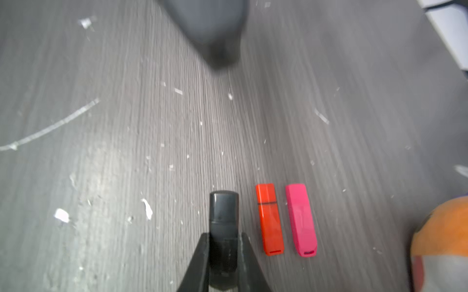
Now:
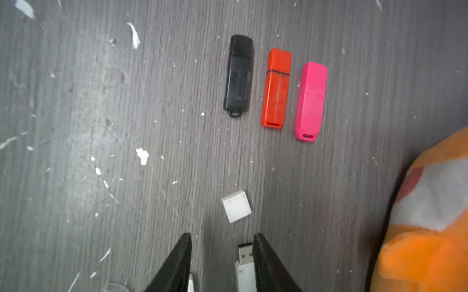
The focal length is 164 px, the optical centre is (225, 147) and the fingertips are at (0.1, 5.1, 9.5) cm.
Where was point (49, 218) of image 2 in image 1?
out of view
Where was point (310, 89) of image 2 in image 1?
[297, 208]
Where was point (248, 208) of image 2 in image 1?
out of view
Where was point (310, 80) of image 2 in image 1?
[294, 201]
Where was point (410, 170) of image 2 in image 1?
[412, 257]
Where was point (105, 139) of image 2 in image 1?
out of view
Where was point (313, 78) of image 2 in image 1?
[296, 198]
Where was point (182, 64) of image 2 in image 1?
[188, 219]
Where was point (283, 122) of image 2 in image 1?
[283, 247]
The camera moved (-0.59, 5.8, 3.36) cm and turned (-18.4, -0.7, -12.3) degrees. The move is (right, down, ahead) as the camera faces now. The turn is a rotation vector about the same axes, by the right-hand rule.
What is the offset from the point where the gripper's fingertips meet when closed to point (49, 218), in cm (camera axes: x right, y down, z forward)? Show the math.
In image 1: out of view, so can't triangulate
Depth by eye ~ 10.1 cm
Right of the camera ~ -10.9 cm
Down from the camera ~ 4.1 cm
From the fingertips = (right, down, depth) - fingertips = (-10.9, 4.1, 10.1) - (0.1, 5.1, 9.5) = (-11.0, -1.0, 0.6) cm
Between the fingers? no
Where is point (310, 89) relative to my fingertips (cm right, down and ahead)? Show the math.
In image 1: (297, 208)
Lens distortion: small, but non-square pixels can throw off triangulation
Depth by eye ~ 12.9 cm
Right of the camera ~ 6.7 cm
Down from the camera ~ -4.3 cm
From the fingertips = (right, down, depth) - fingertips = (6.7, -4.3, 12.9) - (0.1, 5.1, 9.5) = (6.6, -9.4, 3.4) cm
Between the fingers? no
